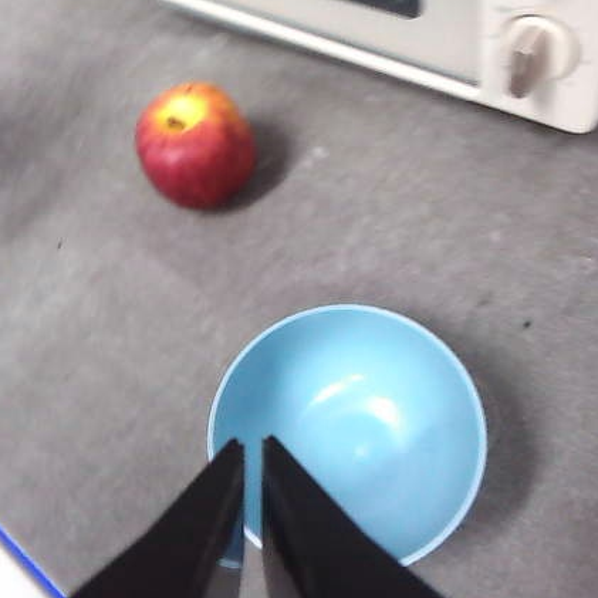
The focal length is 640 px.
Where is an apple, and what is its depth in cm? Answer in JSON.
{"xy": [192, 135], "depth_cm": 37.4}
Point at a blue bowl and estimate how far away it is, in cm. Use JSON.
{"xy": [367, 397], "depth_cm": 32.9}
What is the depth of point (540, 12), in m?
0.294
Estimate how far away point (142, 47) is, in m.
0.515
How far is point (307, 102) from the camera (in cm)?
44.3
